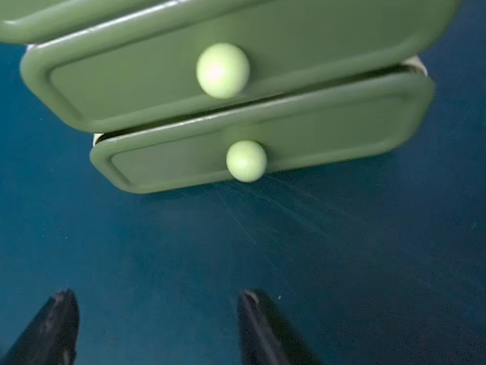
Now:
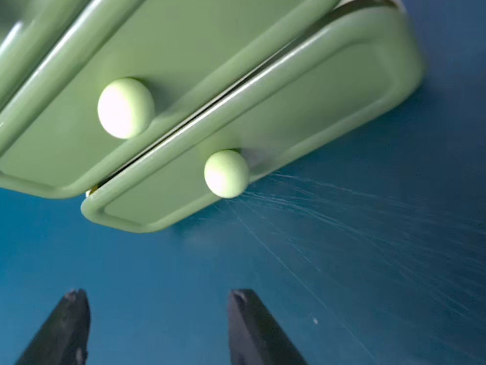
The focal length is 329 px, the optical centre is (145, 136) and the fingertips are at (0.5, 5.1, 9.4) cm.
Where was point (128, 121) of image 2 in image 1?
[225, 83]
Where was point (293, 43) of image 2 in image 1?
[361, 76]
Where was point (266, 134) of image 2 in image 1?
[289, 140]
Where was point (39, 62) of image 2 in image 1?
out of view
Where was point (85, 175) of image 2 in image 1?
[118, 117]
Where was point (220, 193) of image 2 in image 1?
[239, 175]
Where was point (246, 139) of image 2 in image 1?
[276, 138]
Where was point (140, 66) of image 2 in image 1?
[249, 42]
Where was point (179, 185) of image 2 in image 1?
[187, 158]
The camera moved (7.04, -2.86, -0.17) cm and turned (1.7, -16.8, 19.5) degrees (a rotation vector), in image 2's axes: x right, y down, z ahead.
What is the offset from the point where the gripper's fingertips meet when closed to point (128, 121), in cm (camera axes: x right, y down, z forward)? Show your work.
Same point in image 1: (225, 83)
Lens distortion: small
With the camera's turn undone = (225, 83) rotated by (-1.7, 16.8, -19.5) degrees = (311, 44)
Parallax in x = 311 - 128 = 183 px
Pixels from centre = 311 - 145 = 166 px
Depth = (focal length * move right - pixels from centre * move ahead) / parallax = (329 * 7.04 - 166 * (-0.17)) / 183 = (2316.16 - (-28.22)) / 183 = 2344.38 / 183 = 12.8 cm
Right of the camera = (x - centre x) * depth / focal length = (128 - 145) * 12.8 / 329 = -0.7 cm
Down from the camera = (y - centre y) * depth / focal length = (121 - 136) * 12.8 / 329 = -0.6 cm
Offset = (right, down, depth) - fingertips = (-0.7, -0.6, 12.8) - (0.5, 5.1, 9.4) = (-1.2, -5.7, 3.4) cm
Between the fingers? no
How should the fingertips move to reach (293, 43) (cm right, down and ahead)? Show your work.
Same point in image 1: (361, 76)
Lens distortion: small
With the camera's turn undone = (361, 76) rotated by (-1.7, 16.8, -19.5) degrees = (487, -35)
Parallax in x = 487 - 293 = 194 px
Pixels from centre = 487 - 145 = 342 px
Depth = (focal length * move right - pixels from centre * move ahead) / parallax = (329 * 7.04 - 342 * (-0.17)) / 194 = (2316.16 - (-58.14)) / 194 = 2374.3 / 194 = 12.2 cm
Right of the camera ≈ 5.5 cm
Down from the camera ≈ -3.2 cm
Offset = (right, down, depth) - fingertips = (5.5, -3.2, 12.2) - (0.5, 5.1, 9.4) = (5.0, -8.3, 2.8) cm
Between the fingers? no
